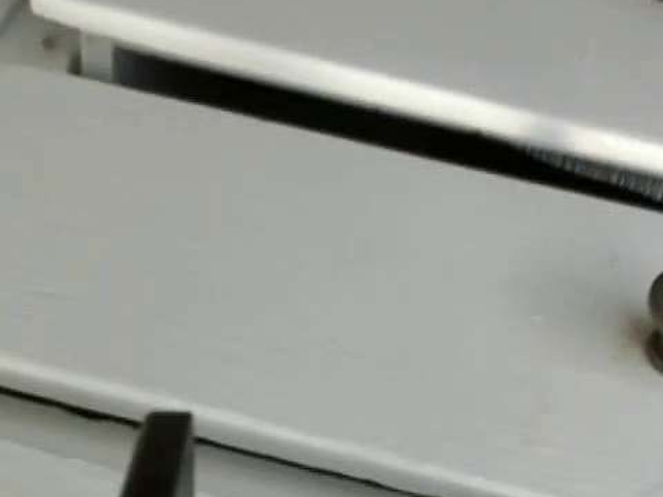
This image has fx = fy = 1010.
What is the distance between the camera and pixel [591, 47]?
0.339 m

Range to pixel [600, 366]?
0.249 m

Depth order question: does pixel [156, 464] come after pixel [350, 308] going away from the camera? Answer yes or no.
no

Estimate the camera's range to pixel [0, 51].
0.317 m

